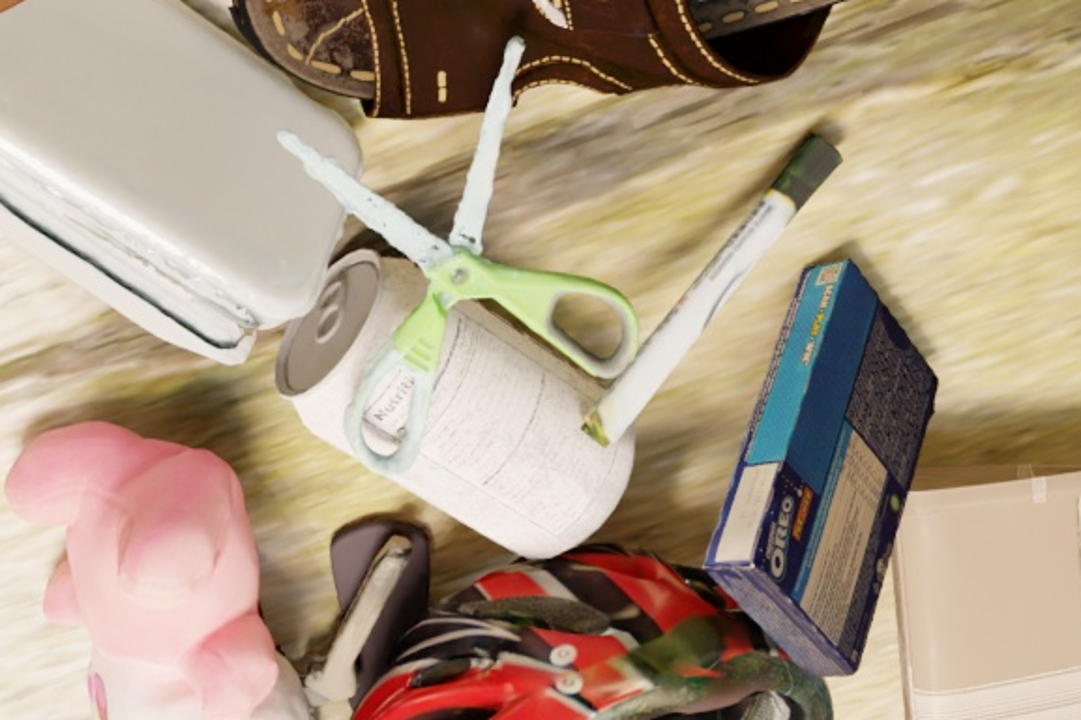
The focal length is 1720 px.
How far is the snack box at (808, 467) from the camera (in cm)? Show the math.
Opposite edges: (876, 290), (773, 642)
True span across the line of sight ≈ 14.6 cm
Span in pixels = √((876 - 773)² + (642 - 290)²) = 367 px
Depth = focal length × true span / span in pixels = 1720 × 14.6 / 367 = 68.4 cm
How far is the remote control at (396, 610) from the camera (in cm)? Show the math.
Opposite edges: (341, 526), (373, 686)
True span across the line of sight ≈ 7.6 cm
Span in pixels = √((373 - 341)² + (686 - 526)²) = 163 px
Depth = focal length × true span / span in pixels = 1720 × 7.6 / 163 = 80.2 cm
